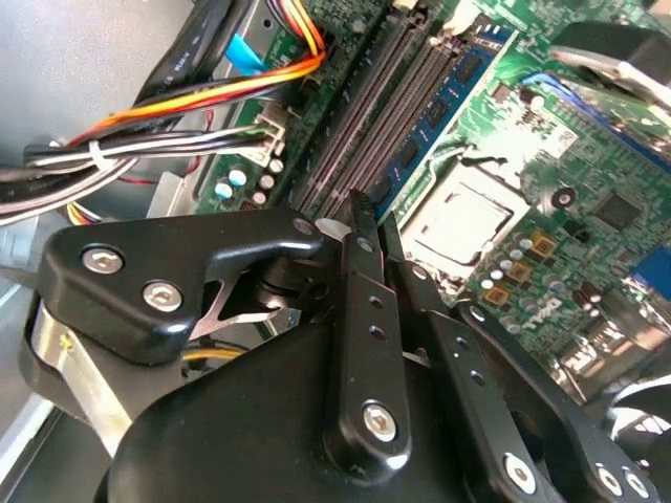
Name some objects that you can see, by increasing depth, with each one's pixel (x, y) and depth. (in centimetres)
1. black cable: [176, 67], 12.1 cm
2. black cable: [199, 75], 12.7 cm
3. black cable: [27, 191], 13.1 cm
4. blue cable: [238, 51], 13.2 cm
5. multicolored wire bundle: [50, 177], 13.5 cm
6. blue RAM stick: [471, 68], 13.9 cm
7. blue RAM stick: [545, 81], 16.0 cm
8. multicolored wire bundle: [78, 215], 17.7 cm
9. green motherboard: [596, 206], 20.5 cm
10. black cable: [265, 334], 23.9 cm

